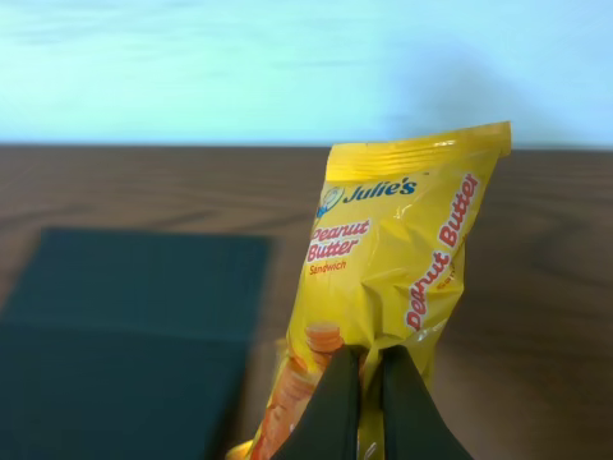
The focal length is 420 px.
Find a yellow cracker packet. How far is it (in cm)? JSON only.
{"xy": [381, 289], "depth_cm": 8.7}
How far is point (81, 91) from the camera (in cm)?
35.7
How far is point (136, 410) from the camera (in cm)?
23.7
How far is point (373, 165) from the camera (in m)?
0.11
